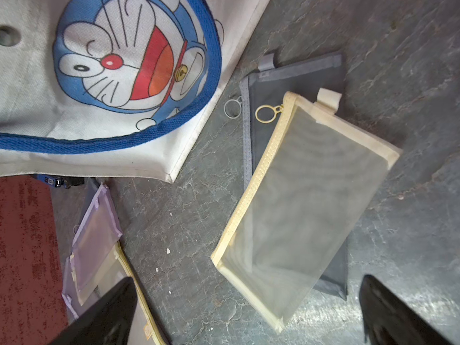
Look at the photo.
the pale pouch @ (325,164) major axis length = 23 cm
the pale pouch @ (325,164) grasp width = 12 cm
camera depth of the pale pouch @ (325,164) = 24 cm
